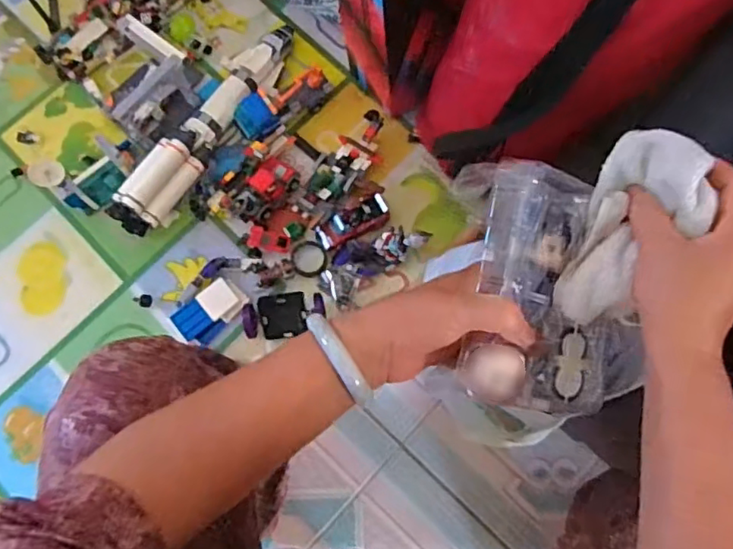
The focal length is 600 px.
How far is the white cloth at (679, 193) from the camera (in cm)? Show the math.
Edges: (663, 129), (586, 325)
True span ~ 14.5 cm
Span in the image = sqrt((663 - 586)**2 + (325 - 129)**2) = 211 px
Distance from the camera = focal length * true span / span in the image = 600 * 14.5 / 211 = 41.2 cm
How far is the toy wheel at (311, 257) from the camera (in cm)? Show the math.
Edges: (290, 259), (328, 259)
True span ~ 5.9 cm
Span in the image = 328 - 290 = 38 px
Distance from the camera = focal length * true span / span in the image = 600 * 5.9 / 38 = 93.2 cm
